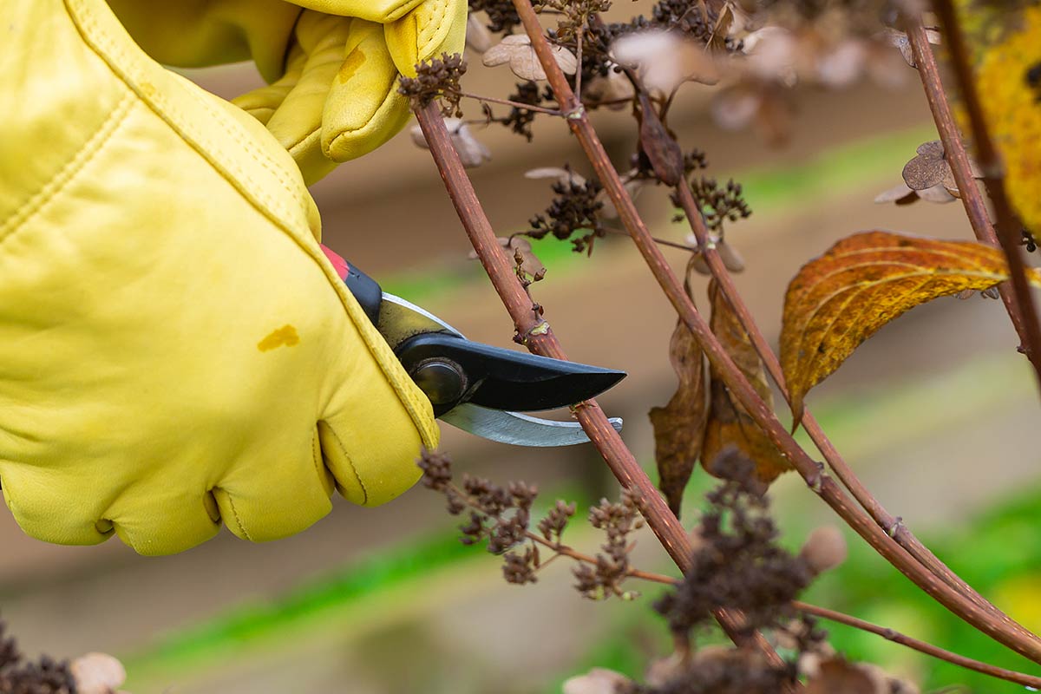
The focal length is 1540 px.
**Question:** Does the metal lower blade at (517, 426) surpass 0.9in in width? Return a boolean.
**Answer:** false

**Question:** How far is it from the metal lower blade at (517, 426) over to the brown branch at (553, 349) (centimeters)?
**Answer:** about 3.6cm

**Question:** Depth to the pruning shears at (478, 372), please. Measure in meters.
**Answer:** about 0.461m

